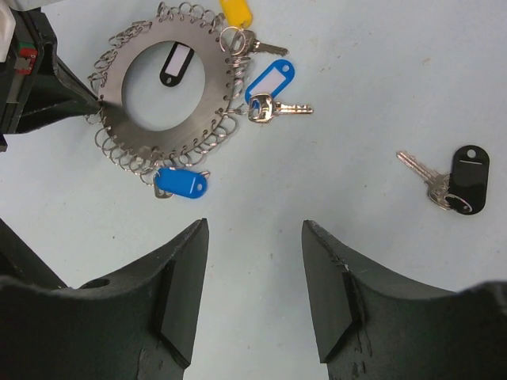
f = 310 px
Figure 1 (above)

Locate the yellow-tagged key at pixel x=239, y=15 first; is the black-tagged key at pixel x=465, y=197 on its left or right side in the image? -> Right
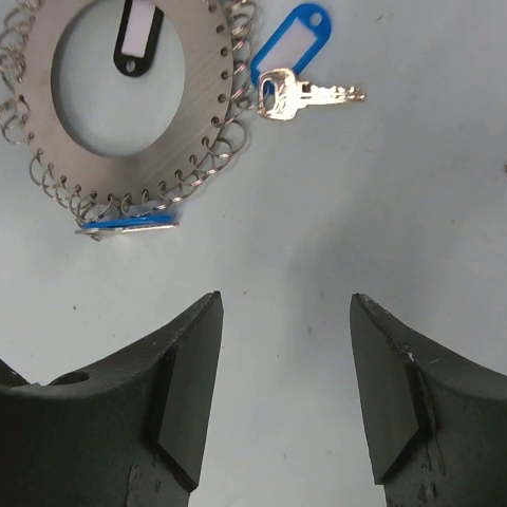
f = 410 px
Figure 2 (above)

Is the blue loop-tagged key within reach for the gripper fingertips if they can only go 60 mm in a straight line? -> No
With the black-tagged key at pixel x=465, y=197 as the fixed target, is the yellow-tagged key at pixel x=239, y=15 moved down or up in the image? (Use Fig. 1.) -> Down
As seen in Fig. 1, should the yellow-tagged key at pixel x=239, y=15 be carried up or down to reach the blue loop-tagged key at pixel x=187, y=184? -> Down
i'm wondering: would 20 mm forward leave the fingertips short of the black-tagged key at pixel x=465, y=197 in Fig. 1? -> Yes
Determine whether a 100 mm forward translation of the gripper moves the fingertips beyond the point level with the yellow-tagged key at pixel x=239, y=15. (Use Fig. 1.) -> No
